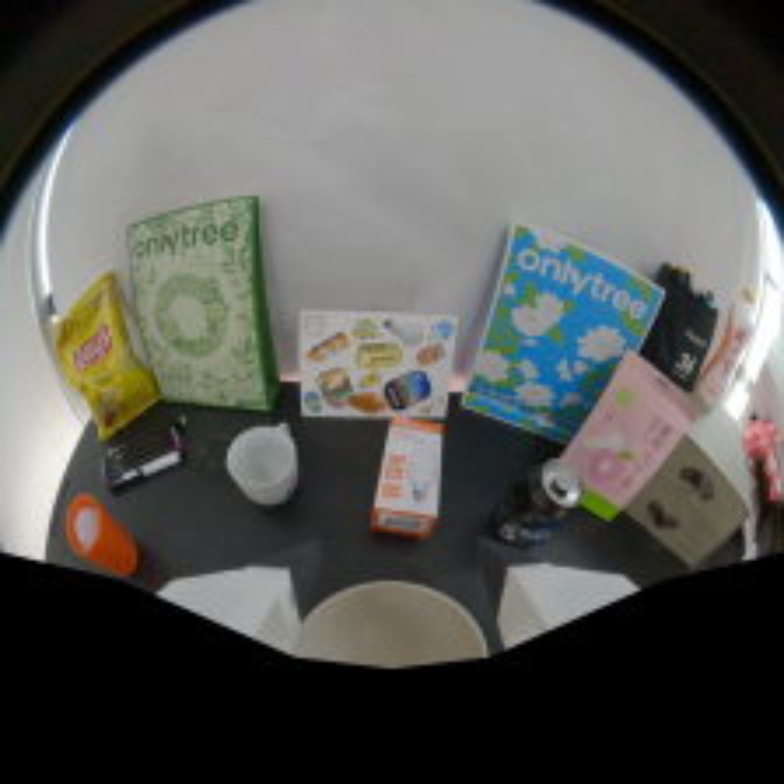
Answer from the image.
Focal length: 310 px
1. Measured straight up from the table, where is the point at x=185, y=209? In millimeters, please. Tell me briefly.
It's 290 mm up.
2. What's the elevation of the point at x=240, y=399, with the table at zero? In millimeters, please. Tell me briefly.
Its height is 22 mm.
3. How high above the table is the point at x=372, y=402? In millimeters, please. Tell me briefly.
It's 23 mm up.
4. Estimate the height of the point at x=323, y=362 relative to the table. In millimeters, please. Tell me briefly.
Its height is 76 mm.
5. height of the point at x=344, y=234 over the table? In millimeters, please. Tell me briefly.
Its height is 238 mm.
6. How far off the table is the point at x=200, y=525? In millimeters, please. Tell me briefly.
It's 0 mm up.
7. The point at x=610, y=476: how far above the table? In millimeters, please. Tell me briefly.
Its height is 62 mm.
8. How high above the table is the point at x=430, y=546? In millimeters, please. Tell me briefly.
Its height is 0 mm.
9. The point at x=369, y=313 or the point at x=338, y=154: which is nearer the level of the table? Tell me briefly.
It's the point at x=369, y=313.
